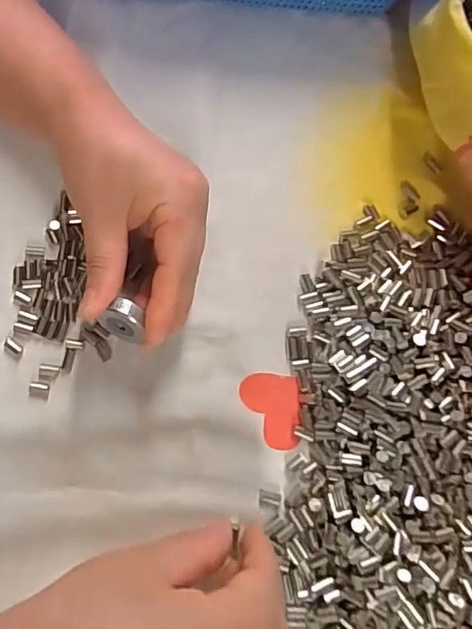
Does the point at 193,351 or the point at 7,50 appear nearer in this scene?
the point at 7,50

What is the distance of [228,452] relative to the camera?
0.294m

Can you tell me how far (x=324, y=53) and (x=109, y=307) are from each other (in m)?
0.232

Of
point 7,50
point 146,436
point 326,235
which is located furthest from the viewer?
point 326,235

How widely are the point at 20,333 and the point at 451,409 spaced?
9.33 inches

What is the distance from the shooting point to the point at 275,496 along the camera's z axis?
0.298m

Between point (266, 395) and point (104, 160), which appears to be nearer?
point (104, 160)

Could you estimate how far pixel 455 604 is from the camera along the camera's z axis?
0.997 ft

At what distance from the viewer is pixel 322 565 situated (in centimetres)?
29.6

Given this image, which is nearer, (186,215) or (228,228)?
(186,215)

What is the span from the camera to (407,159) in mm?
327

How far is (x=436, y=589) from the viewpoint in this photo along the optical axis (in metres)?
0.304

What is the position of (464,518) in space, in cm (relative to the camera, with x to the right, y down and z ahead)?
(10.8, 9.3, 31.1)

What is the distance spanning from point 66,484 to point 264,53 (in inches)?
11.30

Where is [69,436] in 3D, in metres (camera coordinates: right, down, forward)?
(-0.092, 0.060, 0.276)

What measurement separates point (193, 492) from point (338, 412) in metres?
0.087

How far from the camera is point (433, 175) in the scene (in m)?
0.327

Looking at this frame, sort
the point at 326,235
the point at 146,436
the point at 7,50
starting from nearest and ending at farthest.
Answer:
1. the point at 7,50
2. the point at 146,436
3. the point at 326,235

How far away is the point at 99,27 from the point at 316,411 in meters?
0.272

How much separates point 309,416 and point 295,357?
0.031 meters

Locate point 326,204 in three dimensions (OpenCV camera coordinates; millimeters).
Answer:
(54, -73, 314)

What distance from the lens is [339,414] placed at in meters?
0.300

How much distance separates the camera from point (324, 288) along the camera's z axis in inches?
12.11
